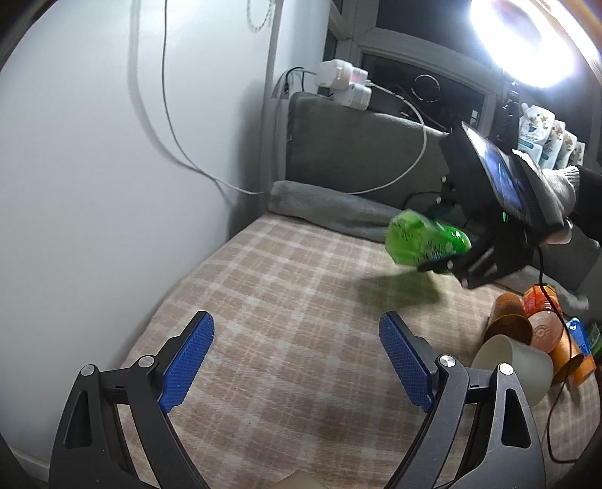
* **camera proximity pixel (259, 342) vs pixel (212, 384):** pixel (212, 384)
* **distance camera to pixel (205, 379) (millimetres):** 161
* **nearest pick (pixel (150, 95), pixel (411, 326)):** pixel (150, 95)
* **distance pixel (259, 342) to pixel (411, 326) (millimetres):** 167
* **distance pixel (150, 95) to pixel (212, 384) (millimetres):** 271
